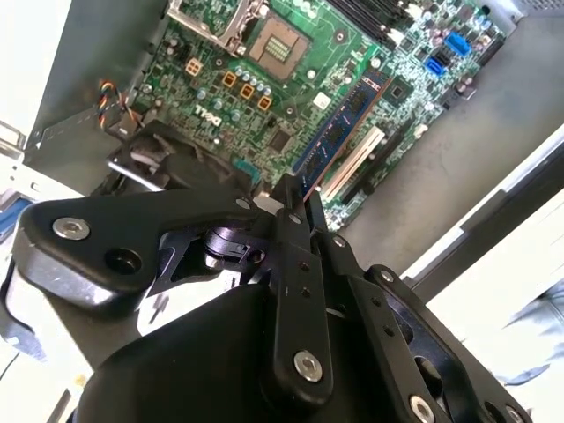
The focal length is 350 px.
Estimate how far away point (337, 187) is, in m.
0.348
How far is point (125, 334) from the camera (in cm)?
6.7
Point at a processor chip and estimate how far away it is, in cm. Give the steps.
Pixel: (278, 48)
Opposite edges: (264, 68), (292, 27)
Apparent size = √((292 - 264)² + (68 - 27)²) = 50 px
Physical size ≈ 4.0 cm
Depth = focal length × physical size / apparent size = 350 × 4.0 / 50 = 28.0 cm
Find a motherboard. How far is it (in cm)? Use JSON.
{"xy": [315, 90], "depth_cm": 31.6}
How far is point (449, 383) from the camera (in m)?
0.088
